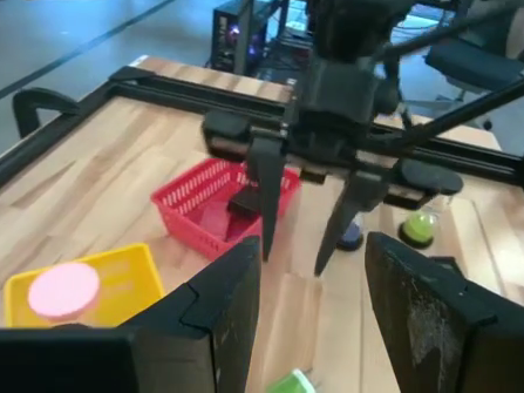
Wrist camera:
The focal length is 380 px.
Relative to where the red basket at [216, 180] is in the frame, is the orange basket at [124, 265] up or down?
down
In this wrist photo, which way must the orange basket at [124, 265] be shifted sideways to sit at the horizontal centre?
right
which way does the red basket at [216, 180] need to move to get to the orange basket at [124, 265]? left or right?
left
